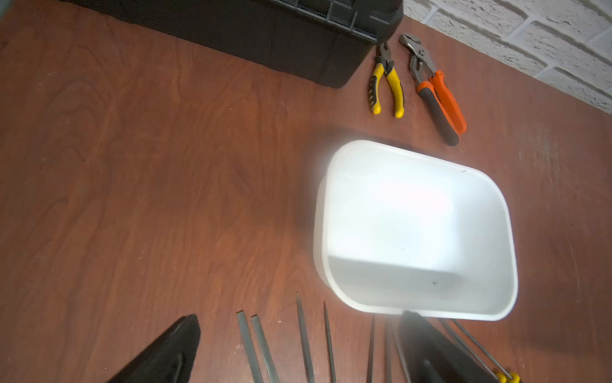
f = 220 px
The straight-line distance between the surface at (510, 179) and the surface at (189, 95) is 0.535 m.
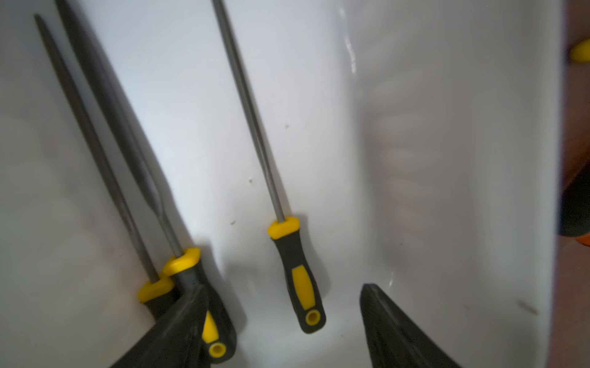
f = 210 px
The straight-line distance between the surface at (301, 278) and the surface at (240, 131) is 0.077 m.
